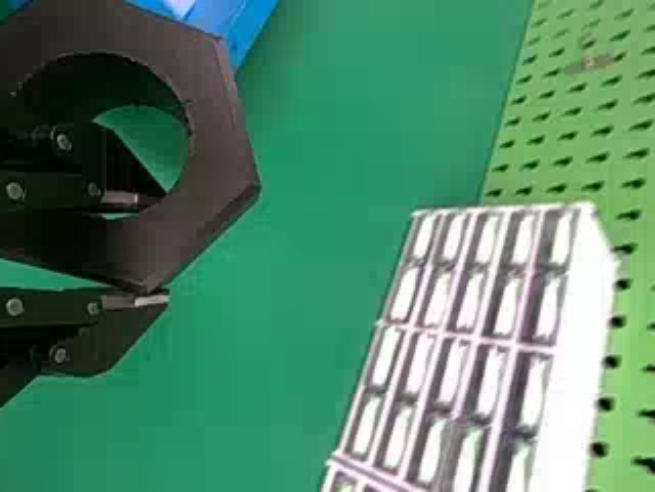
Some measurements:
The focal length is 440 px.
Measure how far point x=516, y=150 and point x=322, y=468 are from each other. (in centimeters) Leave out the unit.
57.6

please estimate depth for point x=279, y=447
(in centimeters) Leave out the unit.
45.6

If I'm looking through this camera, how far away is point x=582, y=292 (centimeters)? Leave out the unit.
44.6

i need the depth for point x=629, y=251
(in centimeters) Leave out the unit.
54.8

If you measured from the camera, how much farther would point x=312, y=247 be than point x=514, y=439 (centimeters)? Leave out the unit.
10.9

